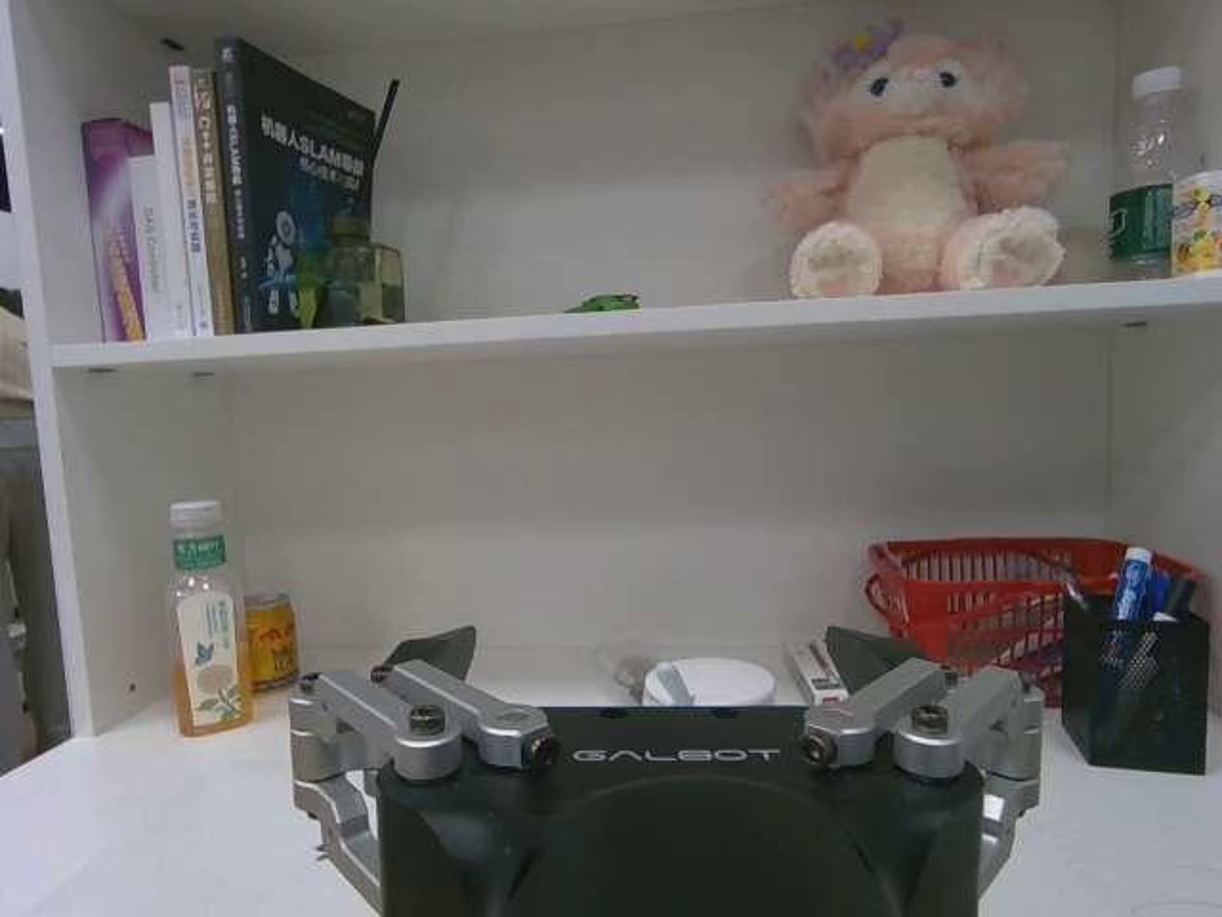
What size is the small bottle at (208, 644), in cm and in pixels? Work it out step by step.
Real size ≈ 20.5 cm
Edges: (194, 501), (217, 731)
Apparent size = √((217 - 194)² + (731 - 501)²) = 231 px
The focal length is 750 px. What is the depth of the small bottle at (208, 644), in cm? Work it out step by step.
Depth = focal length × real size / apparent size = 750 × 20.5 / 231 = 66.6 cm
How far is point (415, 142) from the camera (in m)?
0.82
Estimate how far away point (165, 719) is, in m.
0.70
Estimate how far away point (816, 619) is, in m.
0.82
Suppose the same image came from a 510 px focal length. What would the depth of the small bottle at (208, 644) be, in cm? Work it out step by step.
Depth = focal length × real size / apparent size = 510 × 20.5 / 231 = 45.3 cm
